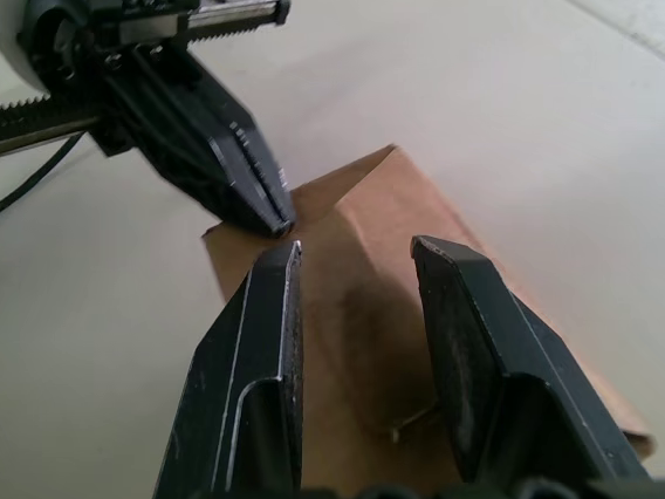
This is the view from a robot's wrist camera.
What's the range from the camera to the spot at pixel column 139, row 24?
0.124 m
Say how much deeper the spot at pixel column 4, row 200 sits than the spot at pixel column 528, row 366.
0.172 m
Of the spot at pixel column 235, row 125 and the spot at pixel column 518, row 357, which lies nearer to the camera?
the spot at pixel column 518, row 357
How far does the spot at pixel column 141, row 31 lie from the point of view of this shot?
0.126 m
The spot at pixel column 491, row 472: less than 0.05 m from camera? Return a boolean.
false
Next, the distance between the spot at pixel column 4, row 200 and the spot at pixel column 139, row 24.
0.167 m
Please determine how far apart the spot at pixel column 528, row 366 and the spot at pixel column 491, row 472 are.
0.018 m
